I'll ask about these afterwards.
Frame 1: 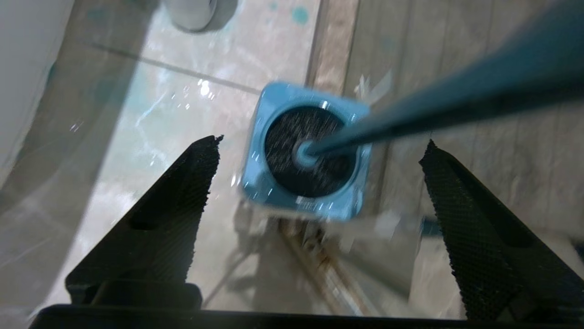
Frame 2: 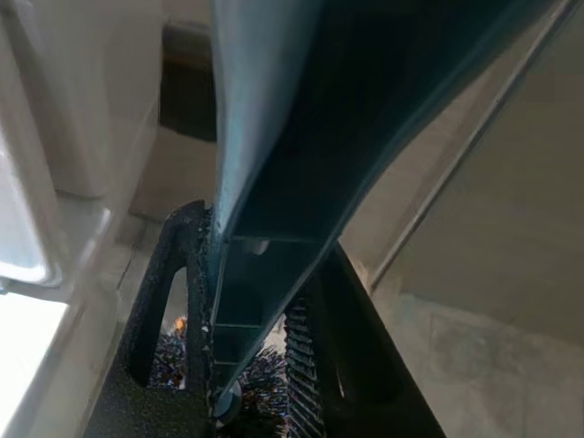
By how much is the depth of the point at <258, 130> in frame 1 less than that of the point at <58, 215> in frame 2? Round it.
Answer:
0.16 meters.
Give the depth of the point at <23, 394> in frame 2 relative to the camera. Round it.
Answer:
0.38 meters.
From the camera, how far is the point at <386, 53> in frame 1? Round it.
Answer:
0.45 meters.
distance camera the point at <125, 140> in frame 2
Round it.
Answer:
0.47 meters.
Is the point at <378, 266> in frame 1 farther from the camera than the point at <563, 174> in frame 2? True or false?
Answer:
False.
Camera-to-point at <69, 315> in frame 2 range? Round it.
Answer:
0.42 meters.
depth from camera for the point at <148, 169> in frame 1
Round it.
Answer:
0.36 meters.
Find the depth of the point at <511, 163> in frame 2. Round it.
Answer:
0.71 meters.
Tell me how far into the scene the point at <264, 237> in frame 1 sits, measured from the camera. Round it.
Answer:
0.39 meters.
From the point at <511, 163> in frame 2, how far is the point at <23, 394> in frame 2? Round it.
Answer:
0.58 meters.
